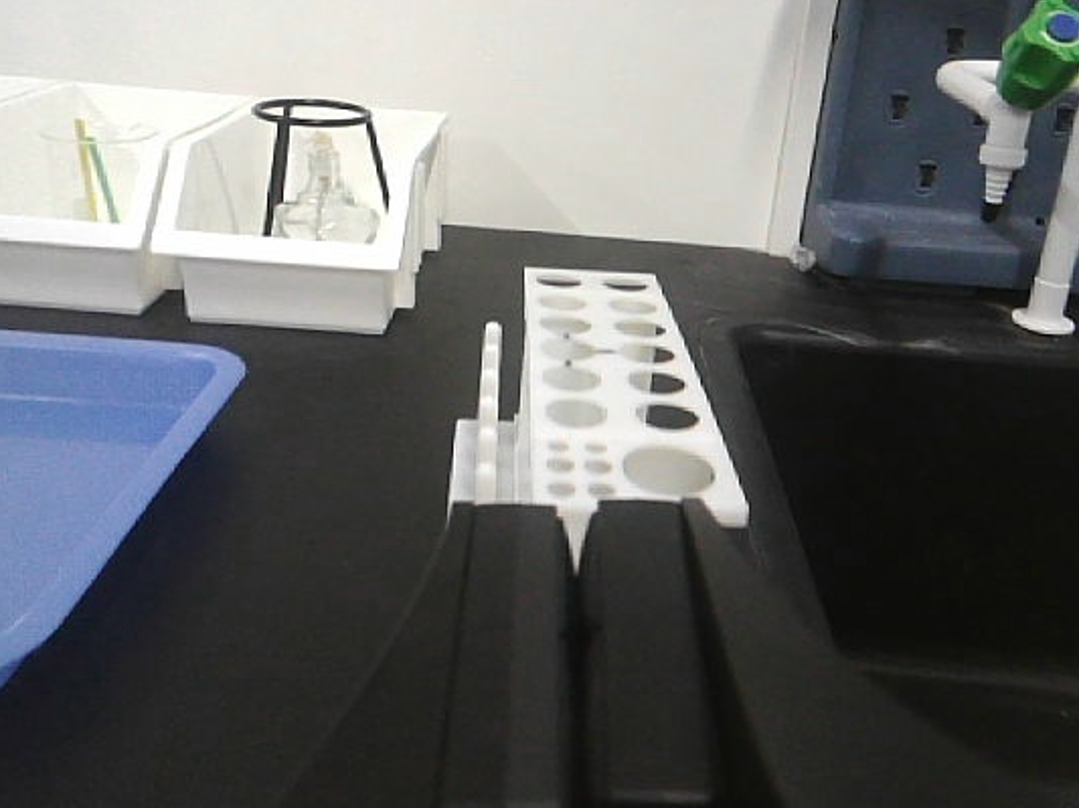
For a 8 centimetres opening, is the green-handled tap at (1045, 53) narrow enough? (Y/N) Y.
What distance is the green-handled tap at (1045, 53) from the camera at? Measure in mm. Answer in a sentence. From where the picture was taken, the green-handled tap at (1045, 53) is about 513 millimetres away.
